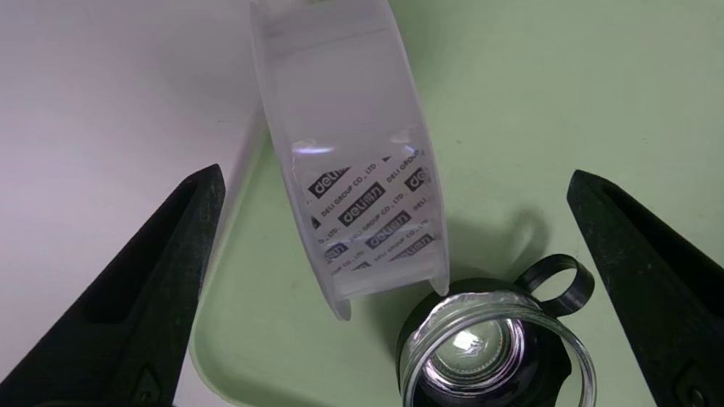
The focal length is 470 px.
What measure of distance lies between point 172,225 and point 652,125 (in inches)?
8.62

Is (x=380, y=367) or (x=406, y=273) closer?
(x=406, y=273)

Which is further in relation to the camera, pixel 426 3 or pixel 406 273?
pixel 426 3

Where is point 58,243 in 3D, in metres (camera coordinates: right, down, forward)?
(-0.139, 0.018, 0.211)

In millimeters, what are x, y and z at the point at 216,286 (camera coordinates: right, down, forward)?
(-68, 38, 217)

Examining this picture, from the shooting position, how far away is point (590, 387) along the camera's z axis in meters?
0.184

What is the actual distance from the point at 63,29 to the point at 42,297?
12.2 centimetres

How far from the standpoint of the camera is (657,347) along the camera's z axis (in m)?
0.089

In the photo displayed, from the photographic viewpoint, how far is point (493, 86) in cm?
21.0

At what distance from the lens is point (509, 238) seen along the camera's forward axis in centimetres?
22.4

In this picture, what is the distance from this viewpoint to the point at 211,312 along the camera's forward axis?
0.219 m

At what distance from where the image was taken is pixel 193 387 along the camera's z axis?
0.750 feet

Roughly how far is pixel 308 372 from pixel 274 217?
79 millimetres

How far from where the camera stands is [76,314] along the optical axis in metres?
0.075

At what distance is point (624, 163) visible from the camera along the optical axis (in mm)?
221

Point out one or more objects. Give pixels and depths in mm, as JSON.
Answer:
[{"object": "white spool", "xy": [344, 147], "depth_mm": 111}, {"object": "black handle", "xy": [582, 292], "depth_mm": 187}]

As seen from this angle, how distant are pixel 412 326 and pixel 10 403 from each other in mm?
155

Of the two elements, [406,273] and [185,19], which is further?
[185,19]
